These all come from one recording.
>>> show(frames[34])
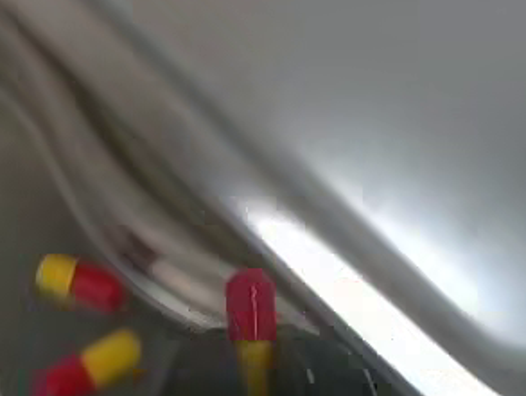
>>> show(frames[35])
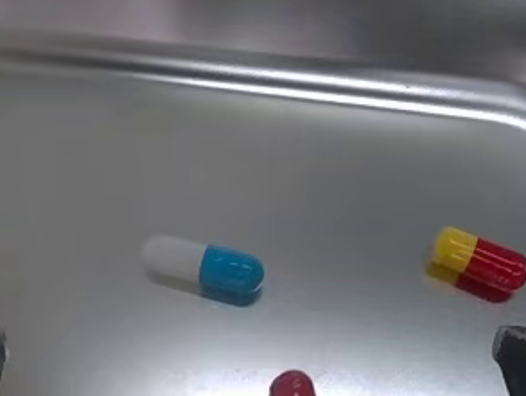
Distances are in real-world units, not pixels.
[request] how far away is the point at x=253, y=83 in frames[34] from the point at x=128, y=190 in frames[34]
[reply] around 4.5 cm
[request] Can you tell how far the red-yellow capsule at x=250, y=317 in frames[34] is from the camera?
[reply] around 9.5 cm
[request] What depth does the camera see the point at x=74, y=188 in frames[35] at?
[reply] around 15.0 cm
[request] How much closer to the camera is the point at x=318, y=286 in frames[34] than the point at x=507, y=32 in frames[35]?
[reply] 2.3 cm
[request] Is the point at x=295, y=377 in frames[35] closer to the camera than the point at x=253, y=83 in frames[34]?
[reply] yes
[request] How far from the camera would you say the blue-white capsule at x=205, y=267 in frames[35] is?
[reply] around 13.0 cm
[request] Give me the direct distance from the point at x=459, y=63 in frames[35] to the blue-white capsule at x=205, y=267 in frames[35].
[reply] around 7.3 cm
